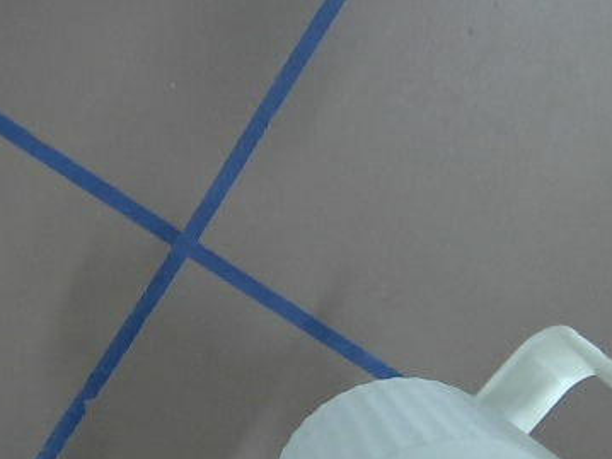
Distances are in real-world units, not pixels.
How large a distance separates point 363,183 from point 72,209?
16.2 cm

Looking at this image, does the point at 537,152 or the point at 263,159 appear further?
the point at 537,152

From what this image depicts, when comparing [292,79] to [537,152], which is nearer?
[292,79]

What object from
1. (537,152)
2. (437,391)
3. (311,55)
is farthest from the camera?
(537,152)

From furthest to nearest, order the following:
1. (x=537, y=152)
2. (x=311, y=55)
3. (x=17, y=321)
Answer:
(x=537, y=152) > (x=311, y=55) > (x=17, y=321)

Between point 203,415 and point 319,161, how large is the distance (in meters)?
0.157

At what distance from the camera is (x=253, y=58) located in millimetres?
438

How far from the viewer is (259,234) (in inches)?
17.43

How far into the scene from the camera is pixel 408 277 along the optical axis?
1.513 feet

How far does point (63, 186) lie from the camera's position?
42.0cm

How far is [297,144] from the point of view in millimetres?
445

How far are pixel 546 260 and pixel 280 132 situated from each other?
17.4 centimetres

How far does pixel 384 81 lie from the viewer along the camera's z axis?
0.454 m

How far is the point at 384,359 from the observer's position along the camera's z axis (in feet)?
1.510

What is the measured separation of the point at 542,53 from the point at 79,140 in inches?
10.47

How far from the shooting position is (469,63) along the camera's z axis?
0.463m

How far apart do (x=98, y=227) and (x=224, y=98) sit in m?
0.099

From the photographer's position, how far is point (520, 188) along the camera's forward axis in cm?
47.2

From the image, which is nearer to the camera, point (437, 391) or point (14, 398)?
point (437, 391)

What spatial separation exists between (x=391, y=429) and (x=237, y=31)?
311 millimetres

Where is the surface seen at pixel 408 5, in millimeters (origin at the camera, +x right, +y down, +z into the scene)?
(56, -124, 454)

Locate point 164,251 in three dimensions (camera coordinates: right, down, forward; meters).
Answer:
(-0.078, 0.012, 0.432)

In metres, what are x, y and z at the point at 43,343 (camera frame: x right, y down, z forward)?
(-0.143, 0.062, 0.421)
